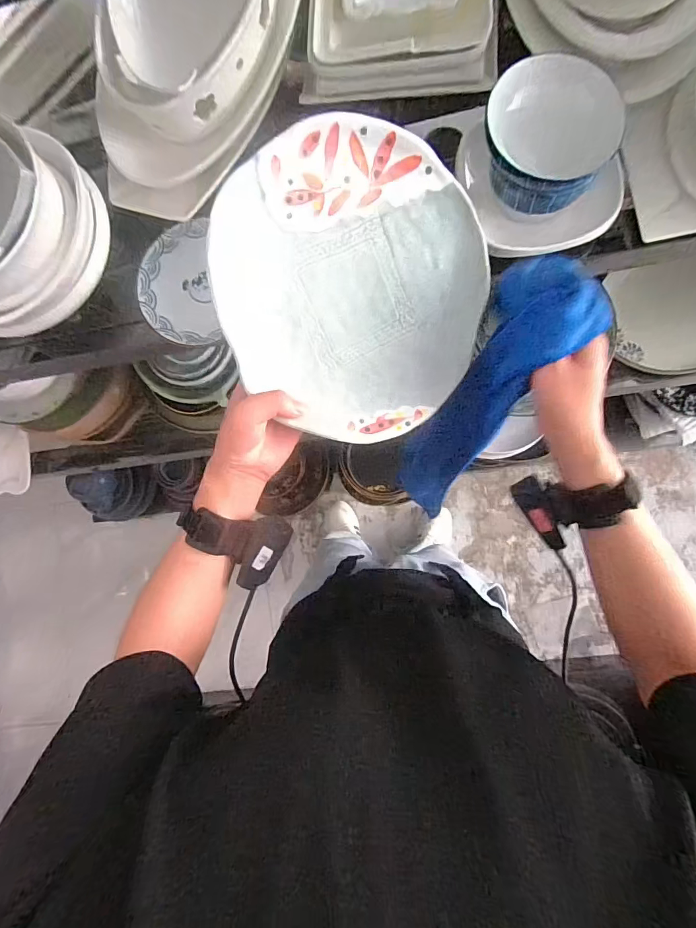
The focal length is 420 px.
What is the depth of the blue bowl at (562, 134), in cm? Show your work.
Opposite edges: (553, 53), (553, 213)
True span ≈ 16.3 cm
Span in pixels = 213 - 53 = 160 px
Depth = focal length · true span / span in pixels = 420 · 16.3 / 160 = 42.8 cm
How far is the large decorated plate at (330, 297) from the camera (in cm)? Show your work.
Opposite edges: (347, 111), (347, 443)
True span ≈ 28.6 cm
Span in pixels = 443 - 111 = 332 px
Depth = focal length · true span / span in pixels = 420 · 28.6 / 332 = 36.2 cm
